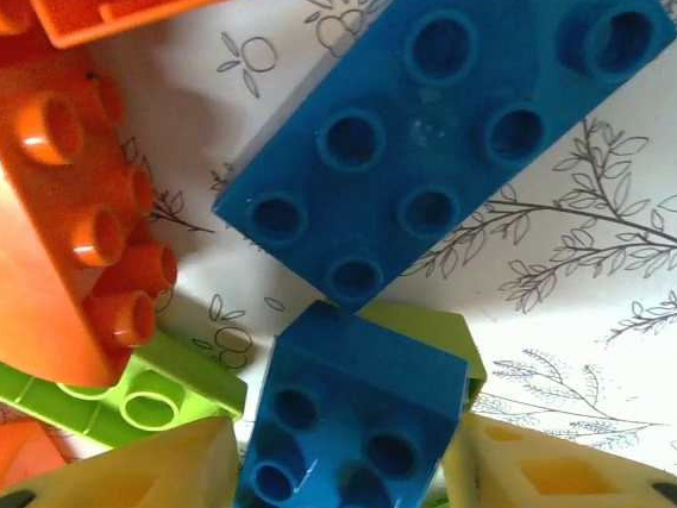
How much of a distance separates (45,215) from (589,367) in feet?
0.409

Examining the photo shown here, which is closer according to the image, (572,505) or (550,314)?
(572,505)

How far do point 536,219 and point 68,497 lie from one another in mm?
95

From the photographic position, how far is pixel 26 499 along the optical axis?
0.200ft

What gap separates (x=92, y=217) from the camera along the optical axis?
0.065 metres

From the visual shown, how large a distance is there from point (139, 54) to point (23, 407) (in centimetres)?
7.9

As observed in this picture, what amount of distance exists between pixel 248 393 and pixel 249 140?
0.067 metres

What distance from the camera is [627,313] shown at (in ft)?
0.365

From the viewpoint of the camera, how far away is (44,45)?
60 millimetres

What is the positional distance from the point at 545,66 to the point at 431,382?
4.9 centimetres

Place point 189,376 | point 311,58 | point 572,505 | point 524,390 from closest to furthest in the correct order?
point 572,505
point 311,58
point 189,376
point 524,390

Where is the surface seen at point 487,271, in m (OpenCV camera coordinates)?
(0.033, 0.004, 0.103)

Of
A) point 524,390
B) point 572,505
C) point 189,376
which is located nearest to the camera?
point 572,505

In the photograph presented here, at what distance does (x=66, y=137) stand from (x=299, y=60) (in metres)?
0.039

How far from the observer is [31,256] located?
0.061 metres

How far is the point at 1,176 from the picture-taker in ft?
0.181

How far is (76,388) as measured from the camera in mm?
101

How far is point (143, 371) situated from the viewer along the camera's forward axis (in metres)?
0.105

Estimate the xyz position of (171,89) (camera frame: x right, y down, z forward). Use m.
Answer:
(-0.029, -0.029, 0.081)

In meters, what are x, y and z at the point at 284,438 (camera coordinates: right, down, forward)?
(-0.009, 0.031, 0.078)

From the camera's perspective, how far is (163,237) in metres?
0.096

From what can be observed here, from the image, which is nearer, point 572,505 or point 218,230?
point 572,505
